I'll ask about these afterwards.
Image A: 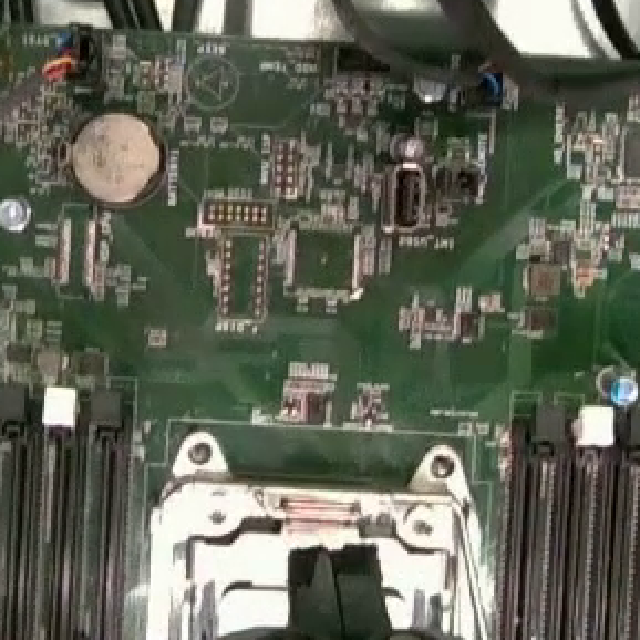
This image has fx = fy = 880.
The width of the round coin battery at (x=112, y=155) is 2 cm.
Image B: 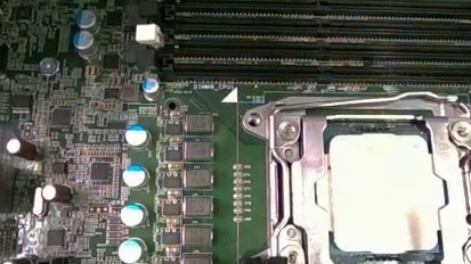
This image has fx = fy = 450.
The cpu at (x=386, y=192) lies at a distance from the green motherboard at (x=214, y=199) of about 6 cm.
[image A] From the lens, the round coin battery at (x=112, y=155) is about 20 cm away.
